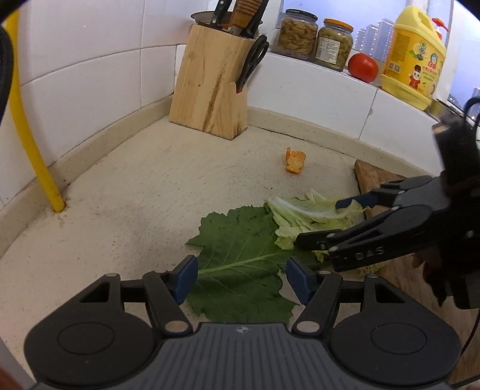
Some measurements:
**In this image, which is closer: the orange peel or the dark green leaf?
A: the dark green leaf
B: the orange peel**
A

**In this image, which is closer: the knife block or the beige countertop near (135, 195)?
A: the knife block
B: the beige countertop**
B

**camera to the tomato distance pls
A: 64.1 centimeters
B: 118.1 centimeters
C: 217.6 centimeters
D: 34.8 centimeters**
D

**Any idea how wide the orange peel is?
A: 3.4 centimeters
B: 6.3 centimeters**
A

